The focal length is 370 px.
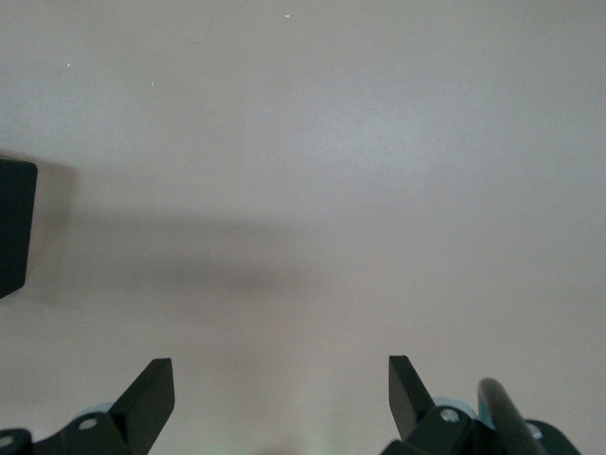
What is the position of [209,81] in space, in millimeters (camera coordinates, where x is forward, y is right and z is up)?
(588, -154, 238)

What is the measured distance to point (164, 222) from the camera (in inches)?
24.53

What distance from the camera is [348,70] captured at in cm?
58.2

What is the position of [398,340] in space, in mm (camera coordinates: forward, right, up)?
(646, 164, -197)

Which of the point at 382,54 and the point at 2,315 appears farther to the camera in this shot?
the point at 2,315

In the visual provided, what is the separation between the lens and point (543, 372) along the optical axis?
2.129 ft

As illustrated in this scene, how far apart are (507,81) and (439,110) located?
0.116 m

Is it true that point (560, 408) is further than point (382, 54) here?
Yes

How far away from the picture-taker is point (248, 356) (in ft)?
2.149

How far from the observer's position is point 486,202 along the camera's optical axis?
23.95 inches

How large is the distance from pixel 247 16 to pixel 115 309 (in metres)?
0.542

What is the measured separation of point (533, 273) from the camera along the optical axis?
2.047ft

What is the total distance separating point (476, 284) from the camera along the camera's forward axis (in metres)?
0.629

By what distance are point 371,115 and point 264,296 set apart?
35.3cm

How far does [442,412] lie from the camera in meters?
0.106

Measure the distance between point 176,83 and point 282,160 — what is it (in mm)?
211

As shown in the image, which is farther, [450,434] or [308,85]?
[308,85]

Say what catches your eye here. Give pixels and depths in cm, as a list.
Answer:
- black box (14, 223): 57.9 cm
